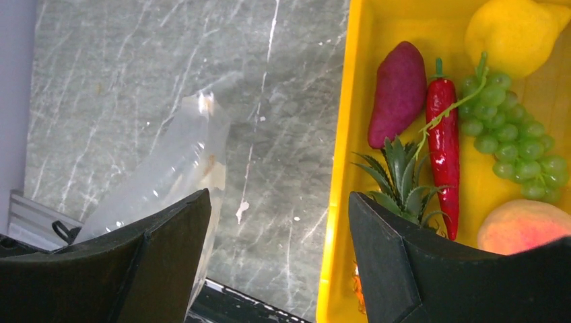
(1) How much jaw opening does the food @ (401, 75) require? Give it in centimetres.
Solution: 4.9
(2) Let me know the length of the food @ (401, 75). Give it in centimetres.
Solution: 10.1
